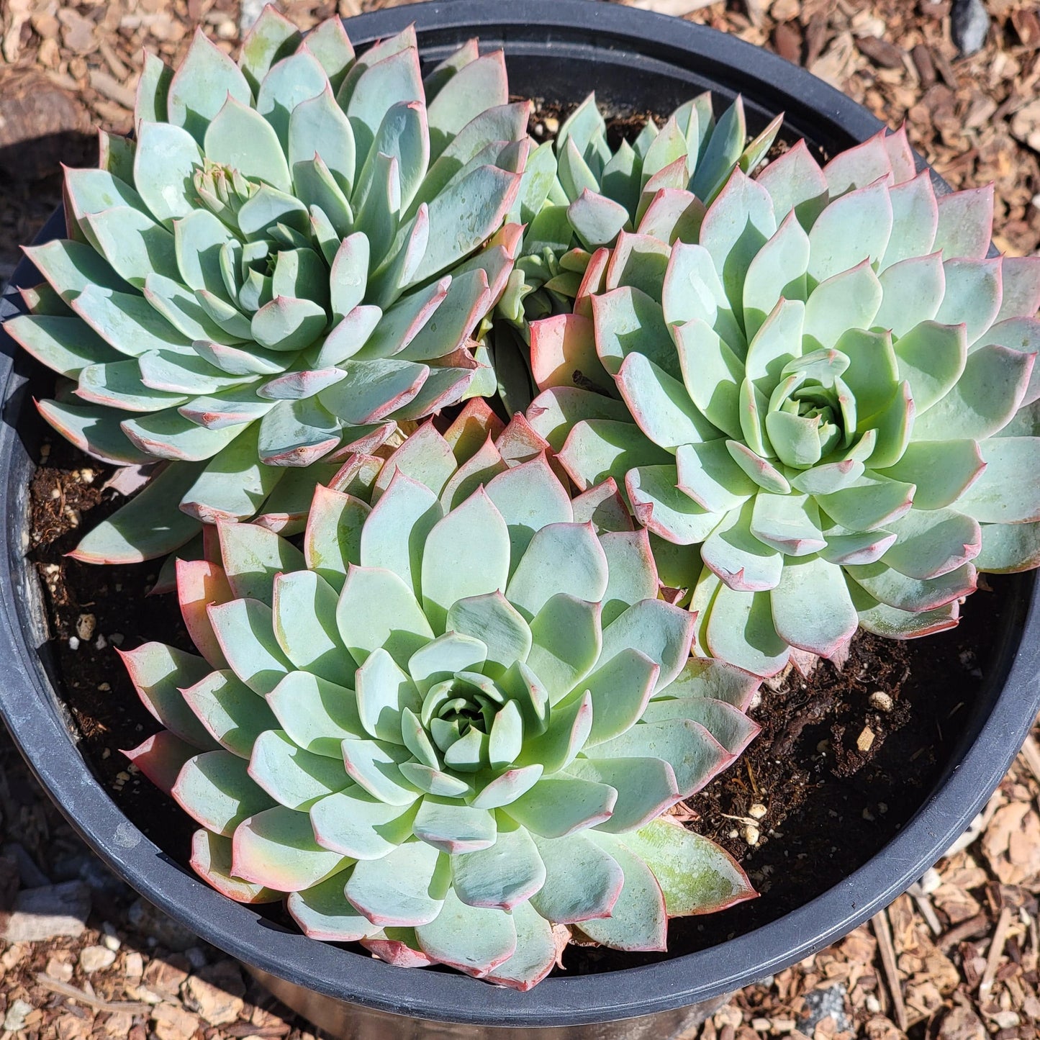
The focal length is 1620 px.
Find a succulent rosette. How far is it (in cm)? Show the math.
Position in the image: (448, 713)
Edges: (187, 620), (749, 885)
Apparent span = √((749 - 187)² + (885 - 620)²) = 621 px
True span ≈ 15.0 cm
Distance from the camera = focal length · true span / apparent span = 1620 · 15.0 / 621 = 39.1 cm
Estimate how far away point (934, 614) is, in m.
0.411
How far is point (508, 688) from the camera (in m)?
0.397
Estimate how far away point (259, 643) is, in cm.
39.5
